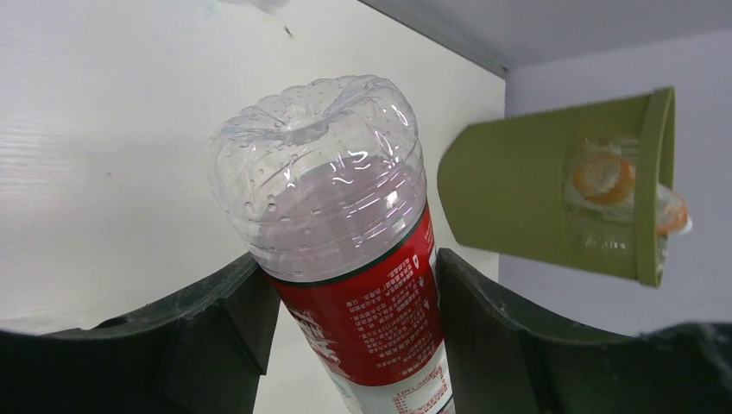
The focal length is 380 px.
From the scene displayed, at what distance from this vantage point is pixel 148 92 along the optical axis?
30.0 centimetres

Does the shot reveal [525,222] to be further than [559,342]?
Yes

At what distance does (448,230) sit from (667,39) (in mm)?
529

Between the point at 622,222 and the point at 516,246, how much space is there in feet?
0.554

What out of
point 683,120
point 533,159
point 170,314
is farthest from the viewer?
point 683,120

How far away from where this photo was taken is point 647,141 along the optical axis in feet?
1.391

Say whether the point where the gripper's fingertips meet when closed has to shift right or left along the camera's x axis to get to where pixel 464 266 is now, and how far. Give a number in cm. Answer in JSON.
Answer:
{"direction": "right", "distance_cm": 3.3}

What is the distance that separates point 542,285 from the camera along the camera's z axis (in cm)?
84.3

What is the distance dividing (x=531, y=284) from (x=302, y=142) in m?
0.872

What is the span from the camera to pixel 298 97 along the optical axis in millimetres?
113

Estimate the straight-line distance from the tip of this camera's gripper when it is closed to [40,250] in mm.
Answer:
248

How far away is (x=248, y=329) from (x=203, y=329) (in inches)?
1.12

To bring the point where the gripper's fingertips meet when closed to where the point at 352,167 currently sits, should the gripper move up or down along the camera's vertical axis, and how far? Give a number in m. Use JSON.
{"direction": "up", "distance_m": 0.028}

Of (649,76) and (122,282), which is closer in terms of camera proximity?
(122,282)

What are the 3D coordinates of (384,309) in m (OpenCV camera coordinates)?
(0.004, 0.029, 0.113)

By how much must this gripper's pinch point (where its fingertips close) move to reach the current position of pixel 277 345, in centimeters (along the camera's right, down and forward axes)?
(-9.8, 13.0, 25.9)

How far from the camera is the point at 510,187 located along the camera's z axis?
1.798 ft

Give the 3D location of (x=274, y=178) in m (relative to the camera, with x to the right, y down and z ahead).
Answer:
(-0.025, -0.009, 0.096)

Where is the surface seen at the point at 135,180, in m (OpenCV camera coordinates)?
(-0.188, -0.025, 0.297)

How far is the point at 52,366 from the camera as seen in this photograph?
0.046 m

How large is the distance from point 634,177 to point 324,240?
18.08 inches

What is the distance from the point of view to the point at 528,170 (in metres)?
0.522

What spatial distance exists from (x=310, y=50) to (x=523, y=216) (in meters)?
0.374

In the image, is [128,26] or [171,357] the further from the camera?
[128,26]

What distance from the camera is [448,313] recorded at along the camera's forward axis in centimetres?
12.5

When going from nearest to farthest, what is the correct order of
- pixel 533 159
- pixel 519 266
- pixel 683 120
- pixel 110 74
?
pixel 110 74 < pixel 533 159 < pixel 683 120 < pixel 519 266

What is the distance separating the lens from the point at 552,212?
51.5 centimetres
